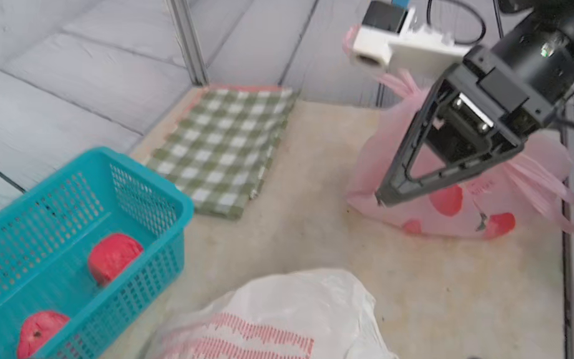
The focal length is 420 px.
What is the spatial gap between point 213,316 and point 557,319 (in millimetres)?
353

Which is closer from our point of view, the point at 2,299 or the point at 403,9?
the point at 403,9

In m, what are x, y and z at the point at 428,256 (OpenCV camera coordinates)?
(0.166, 0.082, 0.546)

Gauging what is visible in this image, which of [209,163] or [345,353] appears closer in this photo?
[345,353]

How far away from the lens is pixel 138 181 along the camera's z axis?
1.837 ft

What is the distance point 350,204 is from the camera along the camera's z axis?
0.603m

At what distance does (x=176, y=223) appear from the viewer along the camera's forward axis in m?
0.496

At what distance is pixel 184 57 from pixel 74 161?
0.348 meters

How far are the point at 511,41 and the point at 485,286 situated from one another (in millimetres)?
291

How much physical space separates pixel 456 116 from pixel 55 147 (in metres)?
0.597

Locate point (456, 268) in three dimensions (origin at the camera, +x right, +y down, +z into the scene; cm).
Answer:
(19.2, 9.2, 53.3)

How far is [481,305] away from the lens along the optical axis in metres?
0.501

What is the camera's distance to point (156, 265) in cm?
50.5

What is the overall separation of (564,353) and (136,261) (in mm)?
442

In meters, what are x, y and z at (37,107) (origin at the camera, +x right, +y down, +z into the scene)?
(-0.411, -0.110, 0.635)

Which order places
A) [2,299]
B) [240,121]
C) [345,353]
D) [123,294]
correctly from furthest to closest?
[240,121], [2,299], [123,294], [345,353]

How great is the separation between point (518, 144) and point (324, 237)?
0.320 metres

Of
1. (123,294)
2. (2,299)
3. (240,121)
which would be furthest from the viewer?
(240,121)

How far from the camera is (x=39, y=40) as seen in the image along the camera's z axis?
2.175ft

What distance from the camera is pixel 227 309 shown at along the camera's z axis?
414 mm

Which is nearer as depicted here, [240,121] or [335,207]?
[335,207]

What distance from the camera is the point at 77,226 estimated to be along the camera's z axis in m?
0.612

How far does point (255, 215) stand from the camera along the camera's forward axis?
2.010ft
